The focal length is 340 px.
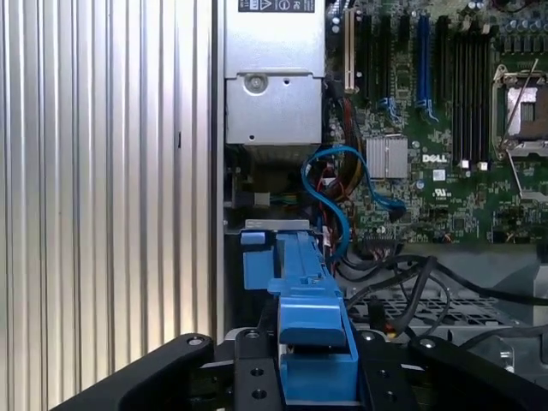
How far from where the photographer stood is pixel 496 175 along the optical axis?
14.40 inches

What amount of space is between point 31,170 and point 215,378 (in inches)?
15.44

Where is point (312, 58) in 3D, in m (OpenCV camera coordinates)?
(0.025, -0.099, 0.220)

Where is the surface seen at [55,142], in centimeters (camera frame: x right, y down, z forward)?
(-24.9, -7.7, 38.3)

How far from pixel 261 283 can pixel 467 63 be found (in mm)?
325

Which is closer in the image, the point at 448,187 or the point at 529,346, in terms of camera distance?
the point at 529,346

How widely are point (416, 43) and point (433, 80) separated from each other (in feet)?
0.142

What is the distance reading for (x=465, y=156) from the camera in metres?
0.359

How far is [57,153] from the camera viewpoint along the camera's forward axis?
0.383m

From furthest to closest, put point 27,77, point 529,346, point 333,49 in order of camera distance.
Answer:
point 27,77
point 333,49
point 529,346

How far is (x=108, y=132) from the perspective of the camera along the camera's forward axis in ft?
1.272

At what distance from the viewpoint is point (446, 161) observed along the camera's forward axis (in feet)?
1.196

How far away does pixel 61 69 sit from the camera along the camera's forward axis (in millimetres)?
382

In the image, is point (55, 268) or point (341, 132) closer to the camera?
point (341, 132)

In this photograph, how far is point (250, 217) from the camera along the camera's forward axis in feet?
0.913

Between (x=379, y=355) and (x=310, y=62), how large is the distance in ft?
0.600

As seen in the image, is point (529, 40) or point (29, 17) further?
point (29, 17)

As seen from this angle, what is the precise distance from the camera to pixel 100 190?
384mm

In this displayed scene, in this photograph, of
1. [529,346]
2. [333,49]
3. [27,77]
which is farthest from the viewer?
[27,77]

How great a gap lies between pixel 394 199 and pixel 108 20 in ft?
1.250

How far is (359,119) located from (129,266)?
0.304m

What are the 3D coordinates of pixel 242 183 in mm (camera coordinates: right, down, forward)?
(-23, -20, 260)

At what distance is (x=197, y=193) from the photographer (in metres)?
0.386
